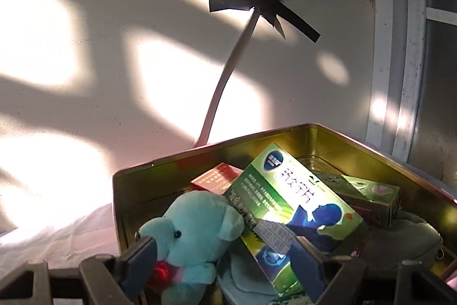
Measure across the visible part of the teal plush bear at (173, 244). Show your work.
Actual size ≈ 6.8 cm
Edges: (144, 224), (215, 273)
Size in pixels = sqrt((215 - 144)^2 + (273 - 224)^2) = 86 px
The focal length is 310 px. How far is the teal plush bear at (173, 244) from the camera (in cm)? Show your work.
Depth = focal length * actual size / size in pixels = 310 * 6.8 / 86 = 24.5 cm
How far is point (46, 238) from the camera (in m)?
0.361
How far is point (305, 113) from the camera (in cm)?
51.3
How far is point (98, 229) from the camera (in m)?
0.373
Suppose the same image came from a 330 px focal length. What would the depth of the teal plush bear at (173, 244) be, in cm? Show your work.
Depth = focal length * actual size / size in pixels = 330 * 6.8 / 86 = 26.1 cm
